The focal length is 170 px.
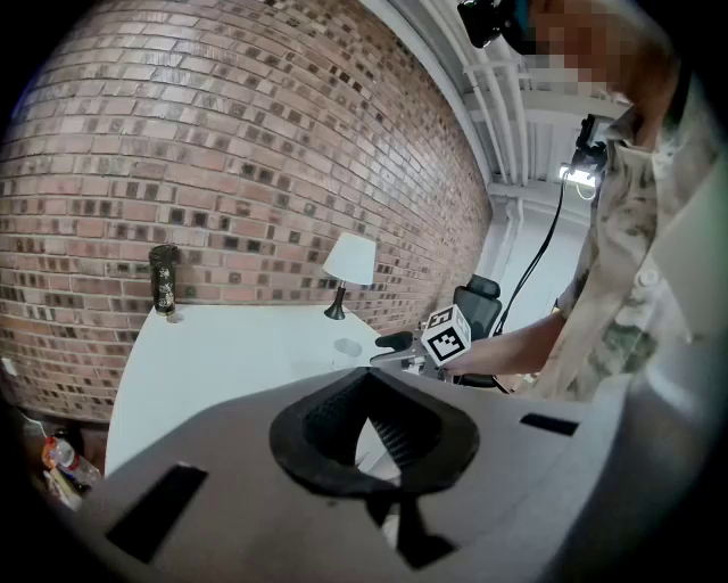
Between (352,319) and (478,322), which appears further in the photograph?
(478,322)

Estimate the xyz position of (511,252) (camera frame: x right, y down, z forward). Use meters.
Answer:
(2.312, -0.579, 2.221)

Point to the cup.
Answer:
(349, 347)

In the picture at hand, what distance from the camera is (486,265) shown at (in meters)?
2.68

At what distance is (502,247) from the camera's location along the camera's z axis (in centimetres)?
231.2

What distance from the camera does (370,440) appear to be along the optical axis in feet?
0.89

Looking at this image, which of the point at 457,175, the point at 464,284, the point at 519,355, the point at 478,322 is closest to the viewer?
the point at 519,355

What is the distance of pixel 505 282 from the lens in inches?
89.93

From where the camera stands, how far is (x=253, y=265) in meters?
0.56

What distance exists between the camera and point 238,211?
1.493ft

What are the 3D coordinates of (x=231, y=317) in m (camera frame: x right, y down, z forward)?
(-0.445, 0.095, 0.483)

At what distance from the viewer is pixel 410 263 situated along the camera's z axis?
1226mm

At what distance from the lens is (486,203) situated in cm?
206.1

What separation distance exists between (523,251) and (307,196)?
3075 millimetres

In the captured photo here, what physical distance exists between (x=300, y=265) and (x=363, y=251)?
0.873 feet

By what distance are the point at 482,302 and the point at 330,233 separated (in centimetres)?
157.7

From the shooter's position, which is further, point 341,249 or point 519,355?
point 341,249

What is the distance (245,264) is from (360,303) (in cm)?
65.0
